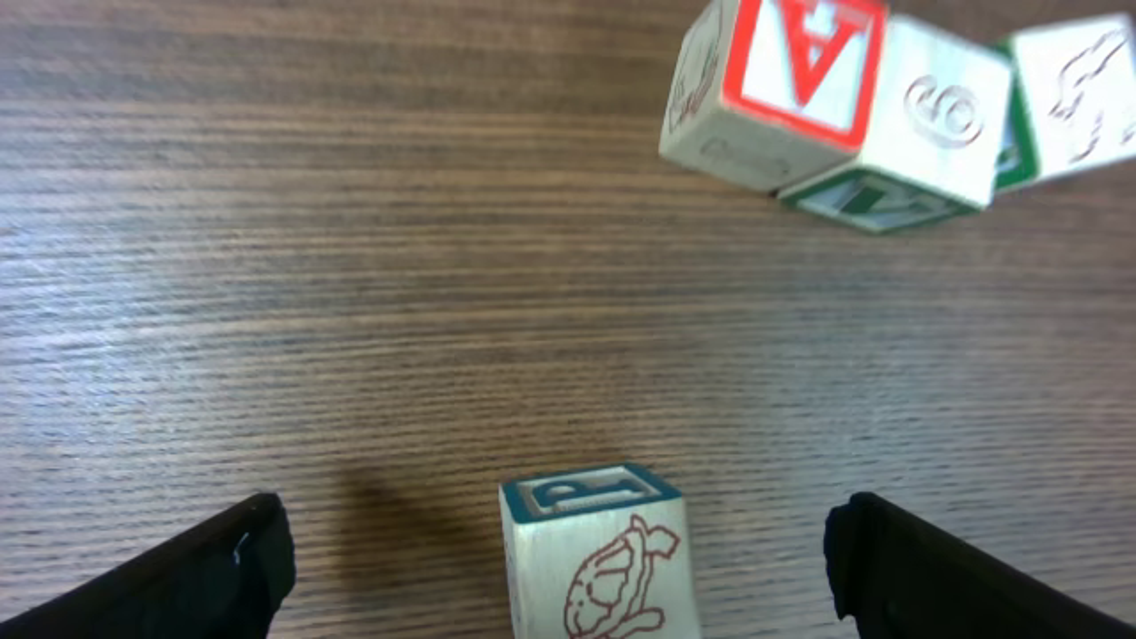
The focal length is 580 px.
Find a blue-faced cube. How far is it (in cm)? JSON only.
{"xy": [593, 522], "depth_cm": 9.4}
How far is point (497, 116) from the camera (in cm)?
12.3
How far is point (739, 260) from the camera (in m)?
0.133
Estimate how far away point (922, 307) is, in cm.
14.2
